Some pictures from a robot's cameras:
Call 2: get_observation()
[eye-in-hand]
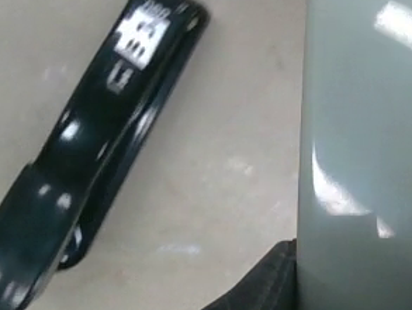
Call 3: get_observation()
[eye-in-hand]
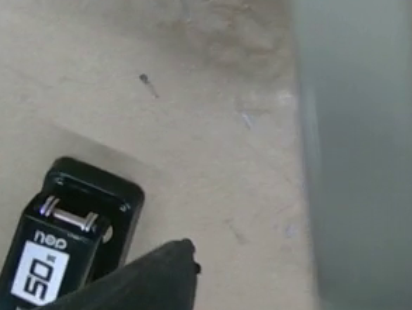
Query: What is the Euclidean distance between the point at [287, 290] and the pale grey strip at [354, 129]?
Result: Around 11.4 cm.
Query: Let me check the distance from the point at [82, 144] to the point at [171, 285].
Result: About 10.3 cm apart.
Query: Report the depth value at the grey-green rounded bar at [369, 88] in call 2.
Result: Maybe 11.7 cm.
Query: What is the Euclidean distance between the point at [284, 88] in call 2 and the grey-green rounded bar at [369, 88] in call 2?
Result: My estimate is 17.5 cm.
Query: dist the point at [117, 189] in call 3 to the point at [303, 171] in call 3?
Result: Roughly 6.4 cm in a straight line.
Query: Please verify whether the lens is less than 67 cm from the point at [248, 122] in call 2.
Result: Yes.
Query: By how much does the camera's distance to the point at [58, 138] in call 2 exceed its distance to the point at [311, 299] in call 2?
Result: Estimated 13.9 cm.
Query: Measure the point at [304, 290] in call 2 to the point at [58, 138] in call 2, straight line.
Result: That's roughly 16.0 cm.
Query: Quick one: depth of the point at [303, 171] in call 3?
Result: Maybe 20.8 cm.
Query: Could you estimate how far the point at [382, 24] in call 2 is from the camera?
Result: That's 11.6 cm.
